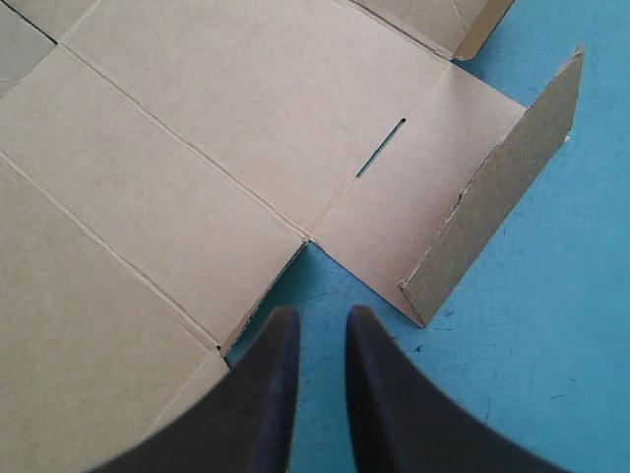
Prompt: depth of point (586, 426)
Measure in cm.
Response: about 32.7 centimetres

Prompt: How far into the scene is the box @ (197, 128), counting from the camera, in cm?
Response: about 39.7 centimetres

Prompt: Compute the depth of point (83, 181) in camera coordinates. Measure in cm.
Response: about 39.0 centimetres

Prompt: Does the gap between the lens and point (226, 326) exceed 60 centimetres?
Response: no

